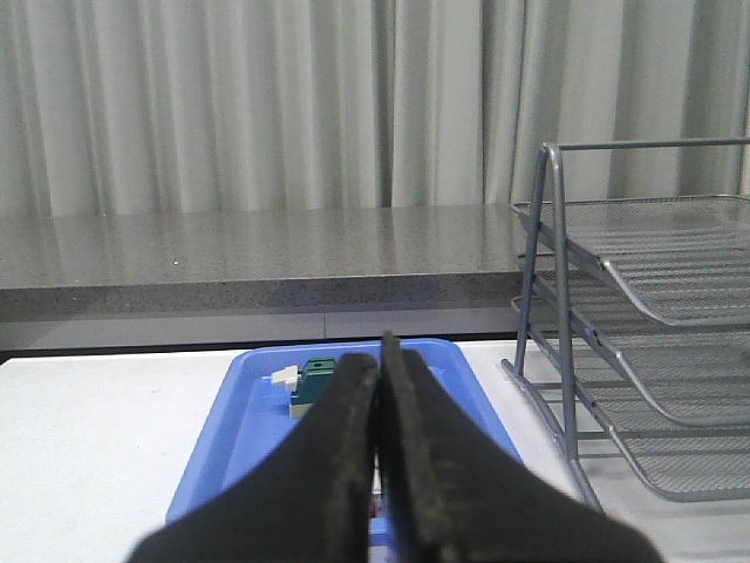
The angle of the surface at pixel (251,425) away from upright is 90 degrees.
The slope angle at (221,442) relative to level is 64 degrees.
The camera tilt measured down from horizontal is 16 degrees.
